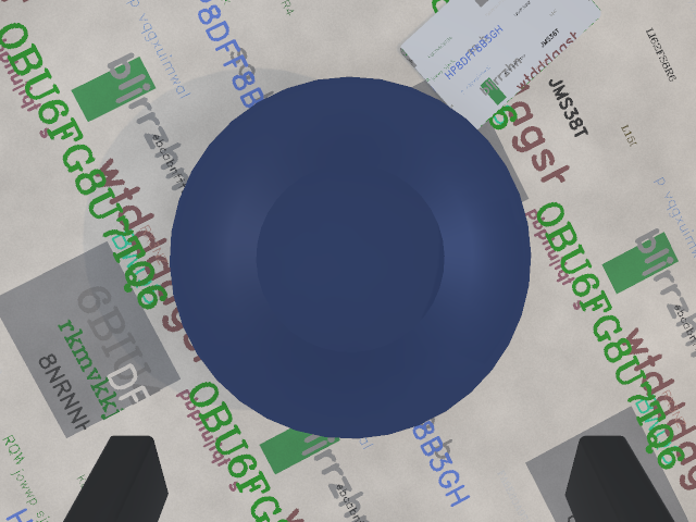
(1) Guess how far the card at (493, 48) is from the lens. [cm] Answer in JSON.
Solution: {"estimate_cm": 24.5}
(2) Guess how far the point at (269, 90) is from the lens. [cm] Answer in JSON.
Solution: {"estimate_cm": 24.2}
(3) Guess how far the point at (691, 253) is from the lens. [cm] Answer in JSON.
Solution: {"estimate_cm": 25.3}
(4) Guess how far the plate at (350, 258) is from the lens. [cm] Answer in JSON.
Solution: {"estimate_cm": 24.1}
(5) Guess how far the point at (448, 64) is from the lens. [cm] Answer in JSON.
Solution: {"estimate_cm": 24.4}
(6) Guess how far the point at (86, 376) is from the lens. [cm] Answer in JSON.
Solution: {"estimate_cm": 24.0}
